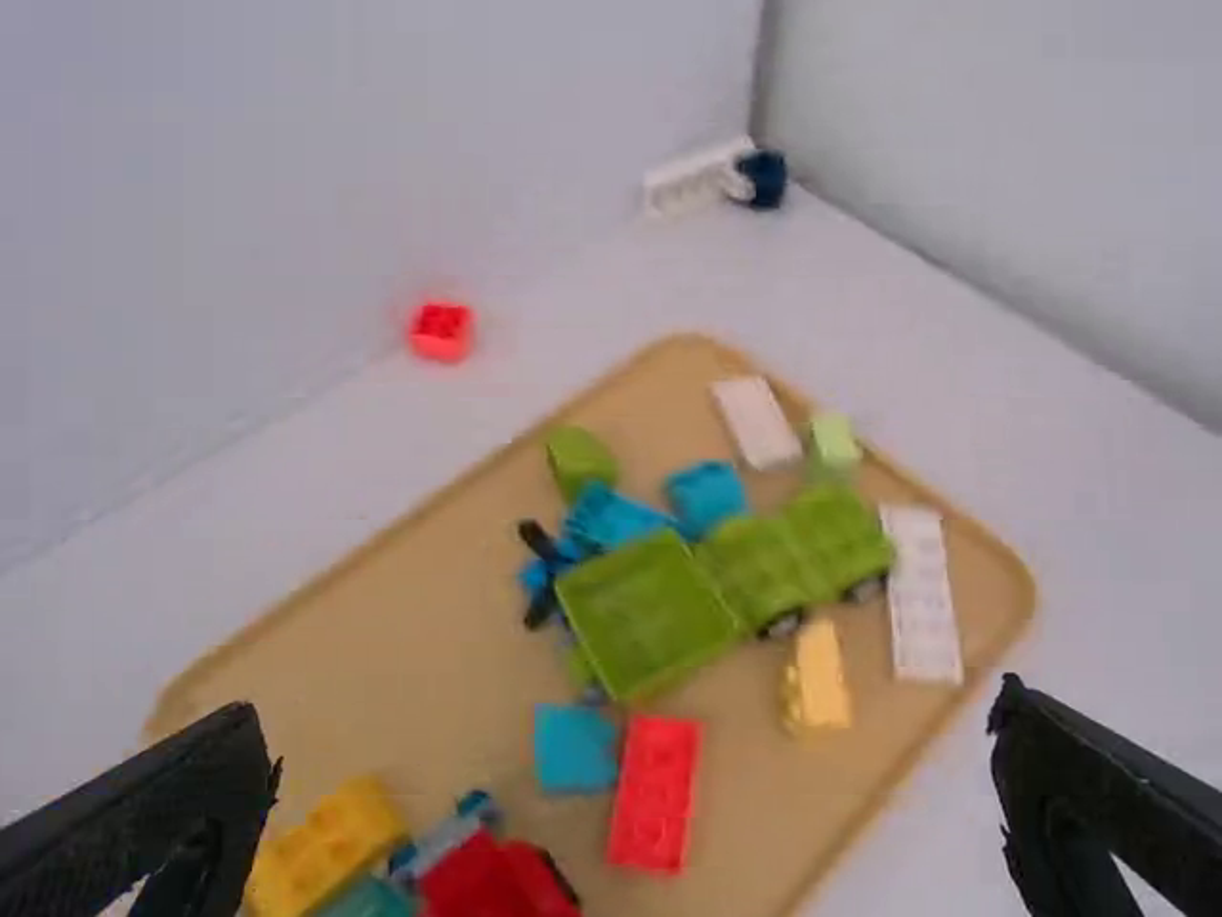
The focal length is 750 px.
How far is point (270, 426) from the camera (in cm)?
46.4
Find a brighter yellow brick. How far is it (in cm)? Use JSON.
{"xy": [329, 847], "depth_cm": 30.2}
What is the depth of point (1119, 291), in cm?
47.9
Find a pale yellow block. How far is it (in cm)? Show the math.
Position in the image: (820, 679)
Edges: (802, 625), (820, 729)
Apparent size = √((820 − 802)² + (729 − 625)²) = 106 px
True size ≈ 4.6 cm
Depth = focal length × true size ÷ apparent size = 750 × 4.6 ÷ 106 = 32.5 cm
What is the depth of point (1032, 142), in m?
0.47
